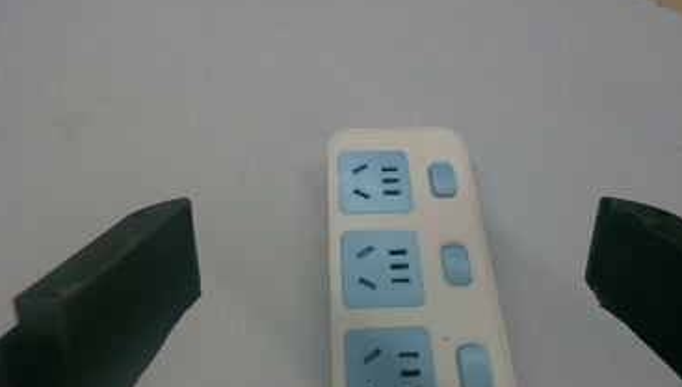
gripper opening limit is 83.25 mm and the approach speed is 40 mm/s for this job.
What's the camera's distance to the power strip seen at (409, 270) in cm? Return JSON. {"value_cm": 17.4}
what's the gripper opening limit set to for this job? the gripper opening limit is 83.25 mm.
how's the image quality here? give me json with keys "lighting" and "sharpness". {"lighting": "dim and fairly even", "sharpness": "a bit soft"}
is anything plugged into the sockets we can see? no, all the visible sockets are empty.
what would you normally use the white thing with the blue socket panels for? it's used to plug in several electrical devices at once.
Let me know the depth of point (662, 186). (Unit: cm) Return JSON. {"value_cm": 22.9}
